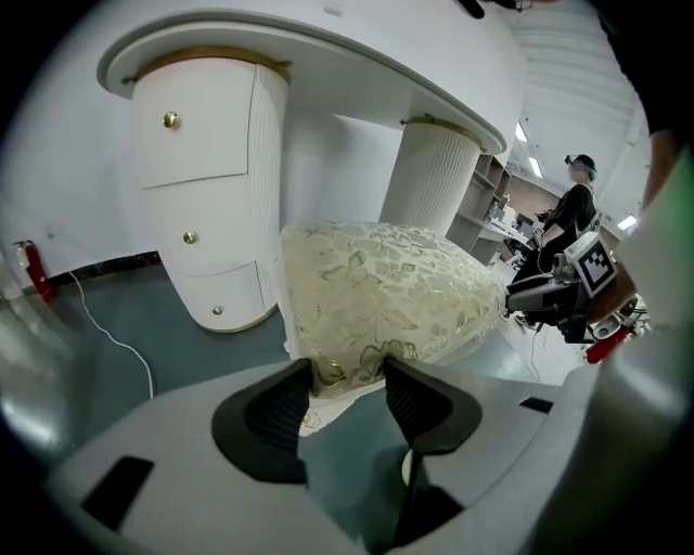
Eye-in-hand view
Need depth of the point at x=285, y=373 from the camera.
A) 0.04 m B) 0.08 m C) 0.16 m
B)
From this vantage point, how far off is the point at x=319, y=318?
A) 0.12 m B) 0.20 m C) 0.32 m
A)
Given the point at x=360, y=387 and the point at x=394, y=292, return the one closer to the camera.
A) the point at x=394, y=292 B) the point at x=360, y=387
B)
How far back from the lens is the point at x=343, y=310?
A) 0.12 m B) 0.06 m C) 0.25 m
A)
